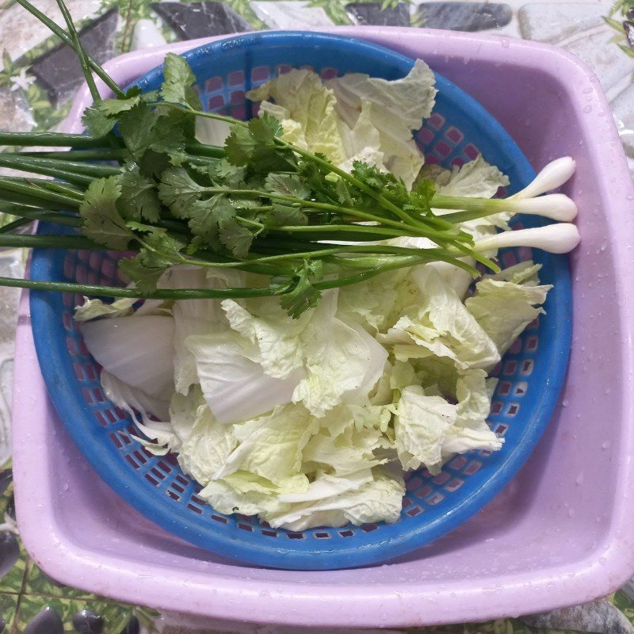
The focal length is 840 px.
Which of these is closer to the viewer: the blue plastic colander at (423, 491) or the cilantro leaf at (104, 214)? the cilantro leaf
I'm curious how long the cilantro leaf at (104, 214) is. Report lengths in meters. approximately 0.034 m
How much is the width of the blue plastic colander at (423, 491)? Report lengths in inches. approximately 11.4 in
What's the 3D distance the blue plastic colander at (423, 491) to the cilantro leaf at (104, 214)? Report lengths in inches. approximately 9.3 in
